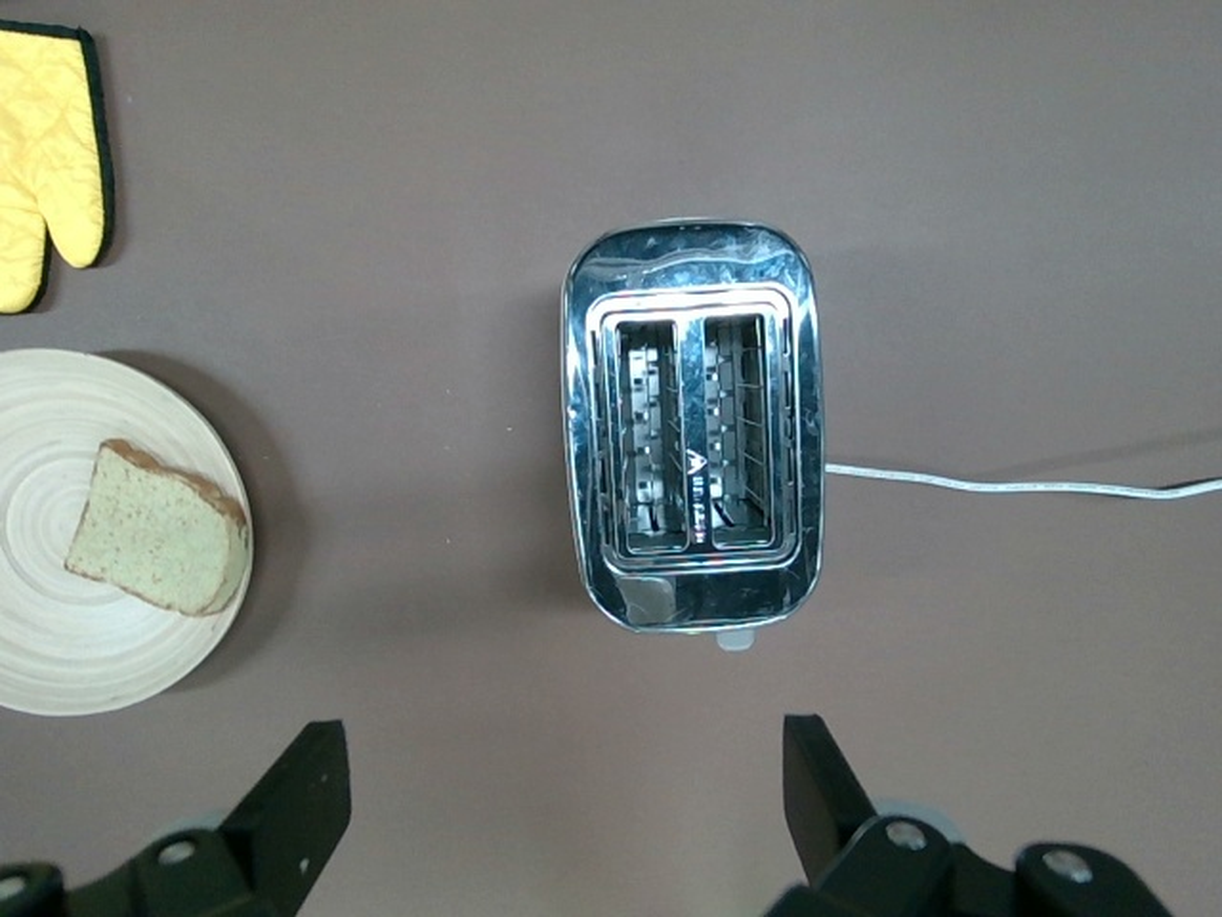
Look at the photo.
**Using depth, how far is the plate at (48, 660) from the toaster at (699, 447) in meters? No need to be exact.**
0.60 m.

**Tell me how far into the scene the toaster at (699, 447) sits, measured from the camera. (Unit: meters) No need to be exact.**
0.45 m.

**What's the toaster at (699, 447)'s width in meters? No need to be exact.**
0.16 m.

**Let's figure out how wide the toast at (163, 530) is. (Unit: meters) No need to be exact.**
0.15 m.

